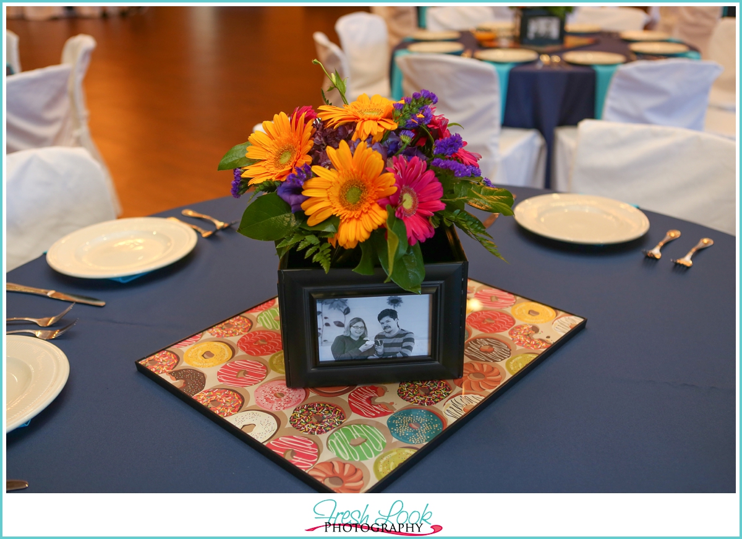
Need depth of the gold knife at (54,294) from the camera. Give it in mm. 1270 mm
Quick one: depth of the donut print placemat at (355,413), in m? 1.052 m
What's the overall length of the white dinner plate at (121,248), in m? 0.239 m
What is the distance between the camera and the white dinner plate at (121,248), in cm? 139.5 cm
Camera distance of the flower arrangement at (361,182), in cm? 95.3 cm
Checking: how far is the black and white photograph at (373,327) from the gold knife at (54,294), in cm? 51.4 cm
